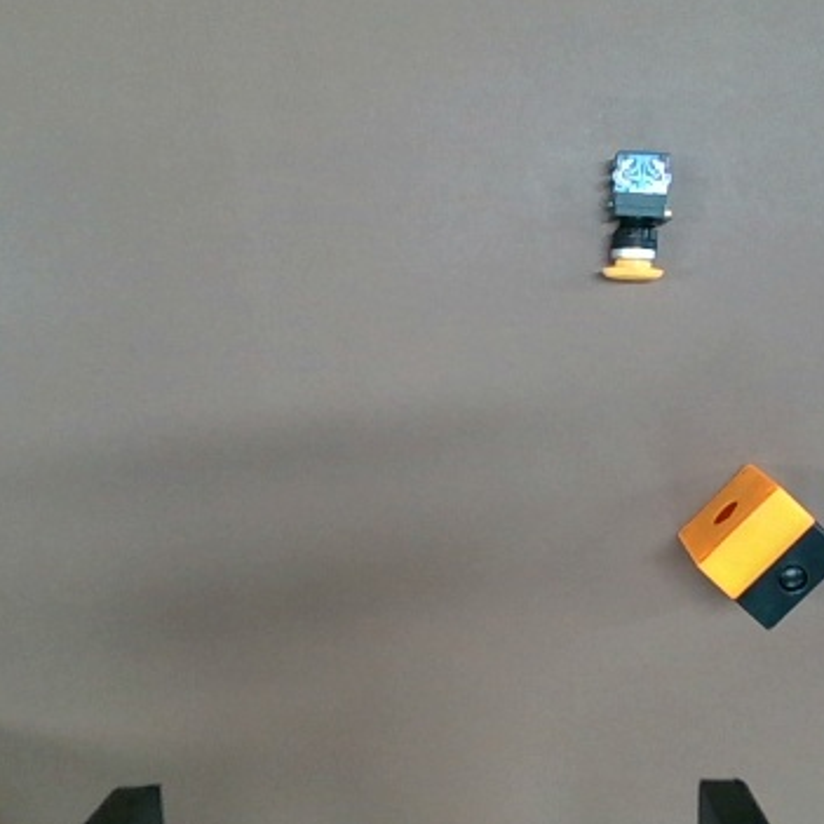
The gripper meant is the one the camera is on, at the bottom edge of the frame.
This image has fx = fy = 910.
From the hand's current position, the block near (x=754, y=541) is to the right.
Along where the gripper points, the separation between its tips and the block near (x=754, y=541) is 39.5 centimeters.
